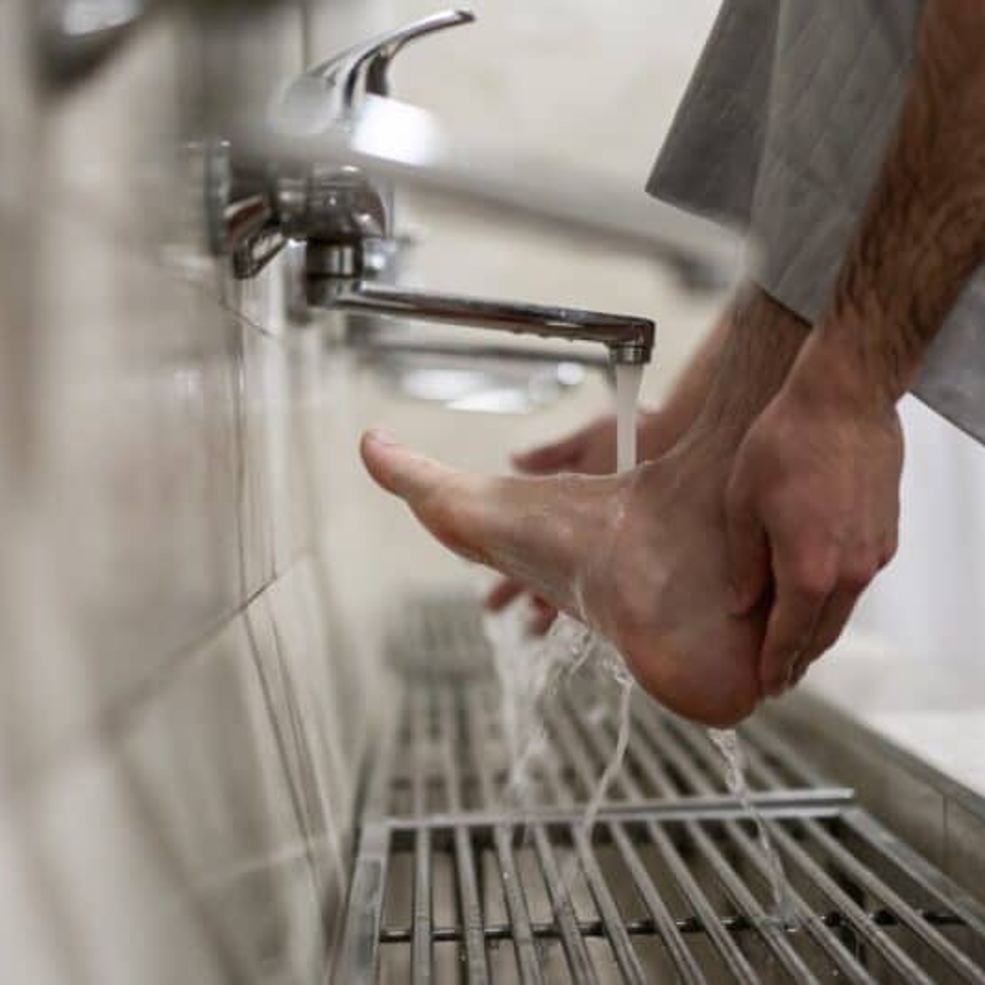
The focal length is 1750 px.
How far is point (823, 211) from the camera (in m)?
0.99
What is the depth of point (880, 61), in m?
0.97
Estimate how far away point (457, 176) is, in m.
0.70
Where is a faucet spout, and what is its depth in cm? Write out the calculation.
Pixel: (468, 311)
Edge pixels: (309, 278), (653, 340)
Span in the image = √((653 - 309)² + (340 - 278)²) = 350 px
True span ≈ 20.0 cm
Depth = focal length × true span / span in the image = 1750 × 20.0 / 350 = 100.0 cm
